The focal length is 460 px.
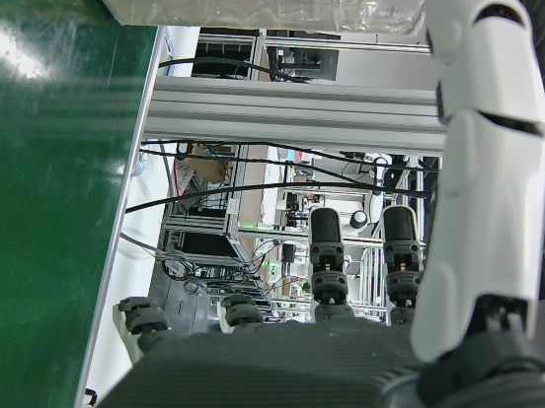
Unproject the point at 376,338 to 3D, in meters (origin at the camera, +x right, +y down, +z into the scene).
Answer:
(0.026, 0.033, 0.113)

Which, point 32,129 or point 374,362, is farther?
point 32,129

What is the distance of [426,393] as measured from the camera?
91 millimetres

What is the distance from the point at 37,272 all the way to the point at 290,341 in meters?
0.14

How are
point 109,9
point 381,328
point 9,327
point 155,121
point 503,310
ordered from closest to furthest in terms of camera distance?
point 503,310, point 381,328, point 9,327, point 109,9, point 155,121

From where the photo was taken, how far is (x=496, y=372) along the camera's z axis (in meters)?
0.08

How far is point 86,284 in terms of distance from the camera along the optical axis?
0.26m

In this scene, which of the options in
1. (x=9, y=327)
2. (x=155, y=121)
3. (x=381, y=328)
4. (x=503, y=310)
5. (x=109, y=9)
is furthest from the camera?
(x=155, y=121)

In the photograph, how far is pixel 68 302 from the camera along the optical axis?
236mm

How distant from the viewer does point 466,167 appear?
0.292 feet

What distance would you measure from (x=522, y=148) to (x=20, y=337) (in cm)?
19.9

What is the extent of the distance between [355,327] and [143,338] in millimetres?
92

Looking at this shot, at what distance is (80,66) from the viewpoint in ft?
0.72

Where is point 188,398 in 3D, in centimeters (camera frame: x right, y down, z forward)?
(-1.7, 3.8, 9.1)

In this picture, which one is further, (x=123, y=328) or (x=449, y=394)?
(x=123, y=328)

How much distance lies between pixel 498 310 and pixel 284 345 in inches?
1.90

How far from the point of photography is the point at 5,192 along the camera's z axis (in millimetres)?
172

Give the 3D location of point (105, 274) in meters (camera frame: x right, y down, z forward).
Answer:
(-0.102, 0.043, 0.282)

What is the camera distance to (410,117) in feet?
1.48

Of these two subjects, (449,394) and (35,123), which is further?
(35,123)

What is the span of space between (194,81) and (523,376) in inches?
17.86

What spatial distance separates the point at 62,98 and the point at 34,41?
0.106 ft

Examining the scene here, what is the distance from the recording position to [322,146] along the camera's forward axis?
0.47 meters
